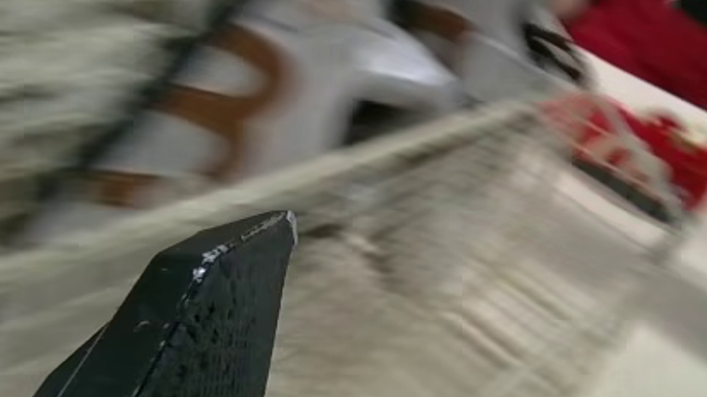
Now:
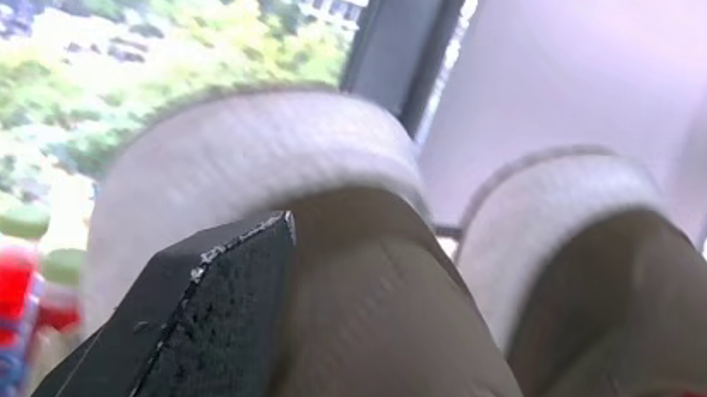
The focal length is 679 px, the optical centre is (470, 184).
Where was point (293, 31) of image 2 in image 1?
out of view
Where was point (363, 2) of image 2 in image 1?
out of view
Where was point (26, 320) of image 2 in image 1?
out of view
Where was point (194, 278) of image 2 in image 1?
on the gripper
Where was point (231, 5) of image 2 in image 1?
out of view
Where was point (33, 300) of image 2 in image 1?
out of view
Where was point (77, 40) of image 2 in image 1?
out of view
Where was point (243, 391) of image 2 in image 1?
on the gripper
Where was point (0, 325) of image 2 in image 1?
out of view
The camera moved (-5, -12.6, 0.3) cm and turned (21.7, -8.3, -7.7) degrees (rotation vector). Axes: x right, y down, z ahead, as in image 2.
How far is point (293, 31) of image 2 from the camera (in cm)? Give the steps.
Match in image 1: out of view, so can't triangulate
Depth by eye ~ 100.4 cm
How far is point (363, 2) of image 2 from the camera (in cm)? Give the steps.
Match in image 1: out of view, so can't triangulate
Depth by eye ~ 105.2 cm
